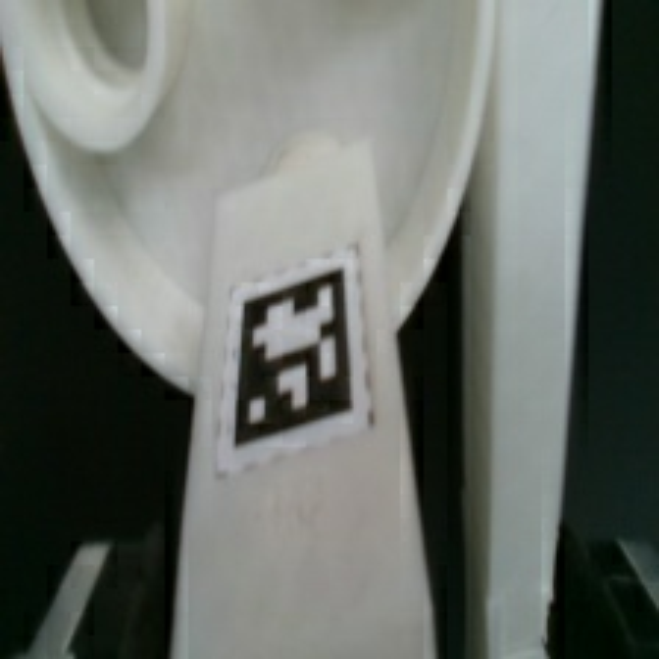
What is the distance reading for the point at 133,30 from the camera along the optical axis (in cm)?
11.5

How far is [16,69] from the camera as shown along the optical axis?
9.7 cm

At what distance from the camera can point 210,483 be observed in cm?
7.4

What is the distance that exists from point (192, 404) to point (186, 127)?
0.06m

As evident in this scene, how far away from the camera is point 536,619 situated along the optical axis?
0.482 feet

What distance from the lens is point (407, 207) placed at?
0.12 meters

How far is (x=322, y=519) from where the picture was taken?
67mm

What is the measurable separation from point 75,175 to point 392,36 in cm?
7.8

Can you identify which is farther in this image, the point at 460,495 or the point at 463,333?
the point at 460,495

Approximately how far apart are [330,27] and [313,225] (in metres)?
0.04

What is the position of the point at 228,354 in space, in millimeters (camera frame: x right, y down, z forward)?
(-20, 3, 86)

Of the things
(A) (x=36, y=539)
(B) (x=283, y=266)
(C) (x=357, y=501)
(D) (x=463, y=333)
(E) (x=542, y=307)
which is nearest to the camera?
(C) (x=357, y=501)

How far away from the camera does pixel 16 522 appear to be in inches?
6.60

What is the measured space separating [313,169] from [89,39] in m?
0.06

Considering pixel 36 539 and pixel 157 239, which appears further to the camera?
pixel 36 539

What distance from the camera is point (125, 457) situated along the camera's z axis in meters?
0.16

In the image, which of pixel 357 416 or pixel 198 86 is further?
pixel 198 86

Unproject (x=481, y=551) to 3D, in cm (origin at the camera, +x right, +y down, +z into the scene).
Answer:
(4.7, 4.1, 14.8)

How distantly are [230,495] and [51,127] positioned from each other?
0.07 m

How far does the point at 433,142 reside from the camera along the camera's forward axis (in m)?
0.12

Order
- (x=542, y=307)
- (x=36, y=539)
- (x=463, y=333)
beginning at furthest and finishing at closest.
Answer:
(x=36, y=539)
(x=463, y=333)
(x=542, y=307)

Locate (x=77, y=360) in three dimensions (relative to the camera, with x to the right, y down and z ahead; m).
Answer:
(-0.083, 0.007, 0.151)

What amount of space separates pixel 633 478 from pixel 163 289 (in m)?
0.17
